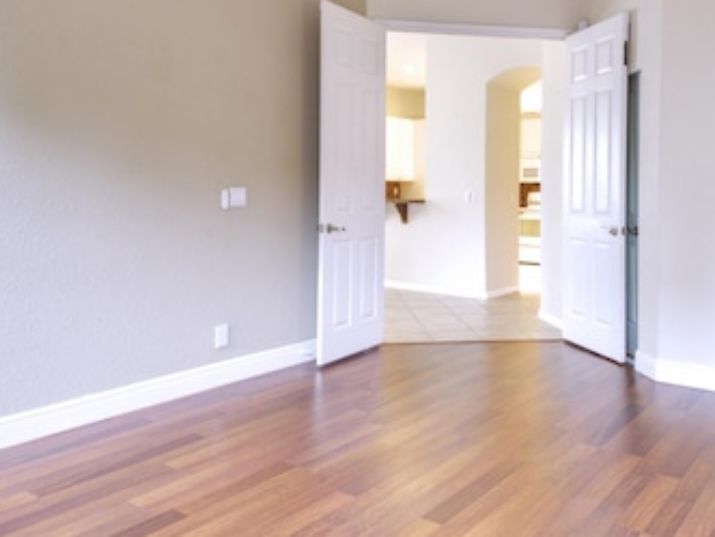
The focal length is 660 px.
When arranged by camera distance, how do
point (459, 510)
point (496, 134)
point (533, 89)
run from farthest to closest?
point (533, 89)
point (496, 134)
point (459, 510)

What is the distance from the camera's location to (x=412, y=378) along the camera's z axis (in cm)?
410

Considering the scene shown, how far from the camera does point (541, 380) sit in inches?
157

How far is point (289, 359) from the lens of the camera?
438 centimetres

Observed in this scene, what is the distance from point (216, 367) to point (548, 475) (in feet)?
6.62

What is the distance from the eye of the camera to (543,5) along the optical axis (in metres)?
4.69

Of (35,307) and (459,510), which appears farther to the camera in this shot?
(35,307)

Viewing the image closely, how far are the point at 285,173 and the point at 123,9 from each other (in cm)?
138

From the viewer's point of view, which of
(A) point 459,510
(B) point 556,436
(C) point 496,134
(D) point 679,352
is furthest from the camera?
(C) point 496,134

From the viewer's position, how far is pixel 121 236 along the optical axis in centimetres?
339

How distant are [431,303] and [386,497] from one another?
170 inches

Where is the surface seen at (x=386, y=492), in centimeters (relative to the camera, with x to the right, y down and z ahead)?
(12, 82, 257)

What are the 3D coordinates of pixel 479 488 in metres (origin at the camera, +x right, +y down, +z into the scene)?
(0.47, 0.82, 2.59)

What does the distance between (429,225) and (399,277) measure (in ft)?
2.54

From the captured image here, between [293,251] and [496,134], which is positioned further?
[496,134]

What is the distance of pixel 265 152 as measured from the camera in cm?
409

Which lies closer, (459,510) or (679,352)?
(459,510)

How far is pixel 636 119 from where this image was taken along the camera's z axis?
13.4 ft

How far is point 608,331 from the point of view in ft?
14.3

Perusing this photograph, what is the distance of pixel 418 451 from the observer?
2.96m

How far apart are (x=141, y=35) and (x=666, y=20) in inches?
116

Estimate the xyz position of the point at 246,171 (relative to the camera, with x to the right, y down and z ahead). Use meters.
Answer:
(-0.66, -0.60, 3.98)

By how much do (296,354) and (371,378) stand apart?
1.91 feet
